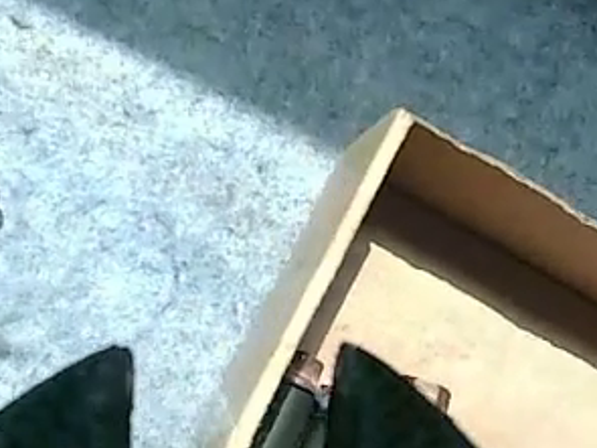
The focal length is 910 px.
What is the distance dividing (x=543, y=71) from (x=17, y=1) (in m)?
0.176

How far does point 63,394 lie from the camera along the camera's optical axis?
113mm

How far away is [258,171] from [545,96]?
10.4 cm

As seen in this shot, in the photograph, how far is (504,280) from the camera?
0.299 metres

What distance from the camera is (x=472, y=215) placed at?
0.287m

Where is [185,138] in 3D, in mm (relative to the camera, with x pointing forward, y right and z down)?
(281, -35, -26)

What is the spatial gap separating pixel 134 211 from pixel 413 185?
86 mm

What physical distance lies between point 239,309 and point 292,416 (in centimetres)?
3.8

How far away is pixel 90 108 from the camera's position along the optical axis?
274 mm

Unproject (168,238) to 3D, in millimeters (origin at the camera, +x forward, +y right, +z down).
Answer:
(273, -39, 4)

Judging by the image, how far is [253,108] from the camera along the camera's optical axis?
28.9 centimetres

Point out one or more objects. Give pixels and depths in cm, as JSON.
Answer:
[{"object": "open brown cardboard box", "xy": [545, 215], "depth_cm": 26.4}]

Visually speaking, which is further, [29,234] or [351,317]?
[351,317]

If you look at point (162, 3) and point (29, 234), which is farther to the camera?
point (162, 3)

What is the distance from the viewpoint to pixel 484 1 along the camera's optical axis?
31.9cm

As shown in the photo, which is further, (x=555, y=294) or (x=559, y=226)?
(x=555, y=294)

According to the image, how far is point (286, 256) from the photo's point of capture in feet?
0.928

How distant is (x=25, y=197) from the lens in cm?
26.4
